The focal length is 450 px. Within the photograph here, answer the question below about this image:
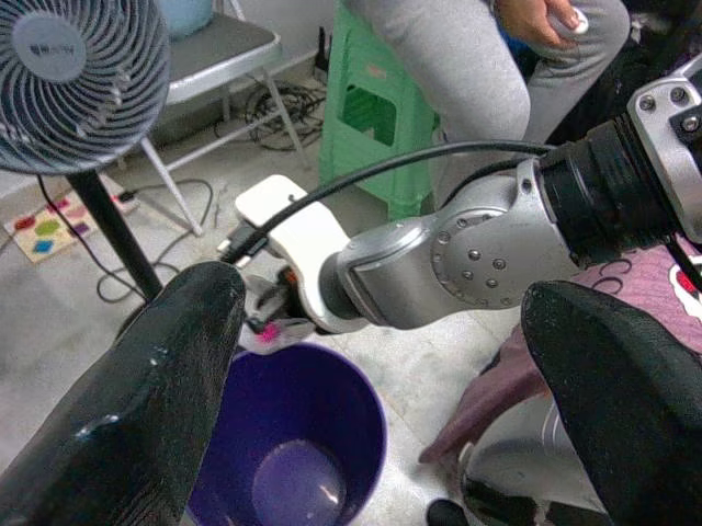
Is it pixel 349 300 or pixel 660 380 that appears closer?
pixel 660 380

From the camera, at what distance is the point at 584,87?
3.373 ft

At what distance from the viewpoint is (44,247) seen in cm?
106.1

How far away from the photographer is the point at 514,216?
18.5cm

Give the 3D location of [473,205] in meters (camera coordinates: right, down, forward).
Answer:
(0.054, -0.025, 0.200)

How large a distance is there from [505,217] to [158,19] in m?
0.487

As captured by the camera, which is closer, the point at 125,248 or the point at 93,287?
the point at 125,248

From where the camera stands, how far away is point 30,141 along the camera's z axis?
45.6cm

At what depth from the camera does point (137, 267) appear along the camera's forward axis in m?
0.759

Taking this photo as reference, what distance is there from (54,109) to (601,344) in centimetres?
54.6

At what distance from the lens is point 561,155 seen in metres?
0.189

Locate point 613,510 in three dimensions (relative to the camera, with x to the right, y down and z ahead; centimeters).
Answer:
(4.3, 4.1, 7.3)

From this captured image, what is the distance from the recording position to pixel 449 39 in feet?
2.420

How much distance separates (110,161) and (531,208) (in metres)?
0.493

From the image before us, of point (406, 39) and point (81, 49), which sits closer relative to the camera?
point (81, 49)

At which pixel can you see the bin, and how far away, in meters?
[287,459], 0.778 meters

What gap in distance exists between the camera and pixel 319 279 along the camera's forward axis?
0.274 metres

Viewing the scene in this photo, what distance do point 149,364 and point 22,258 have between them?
1.228 meters
